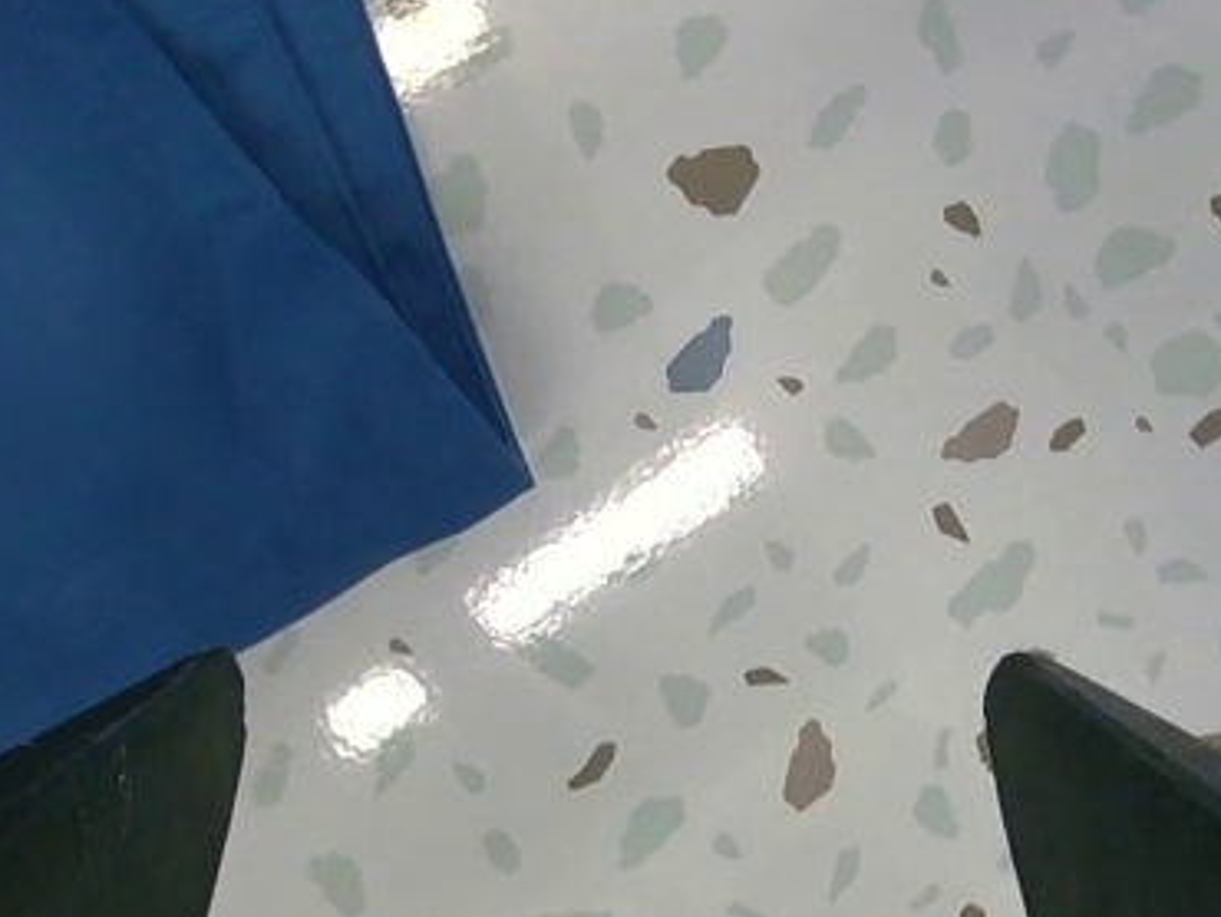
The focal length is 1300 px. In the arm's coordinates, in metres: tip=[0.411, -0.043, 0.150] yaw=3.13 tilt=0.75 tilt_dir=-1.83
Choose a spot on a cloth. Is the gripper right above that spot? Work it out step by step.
Cloth: pixel (11, 338)
Spot straight below the gripper: (480, 522)
Gap right in the picture ~ -0.090 m
Gap up in the picture ~ 0.039 m
Picture right, in the arm's axes = (cos(yaw), sin(yaw)) = (cos(3.13), sin(3.13)) = (-1.000, 0.012)
Picture up, in the arm's axes = (-sin(yaw), cos(yaw)) = (-0.012, -1.000)
Move = gap right * picture right + gap up * picture up = -0.090 * (-1.000, 0.012) + 0.039 * (-0.012, -1.000) = (0.090, -0.040) m
Goal = tip + move = (0.411, -0.043) + (0.090, -0.040) = (0.501, -0.083) m
Length of the move = sqrt(0.090**2 + (-0.040)**2) = 0.098 m
Lined up (within 0.02 m)? 0.098 >= 0.02, so no
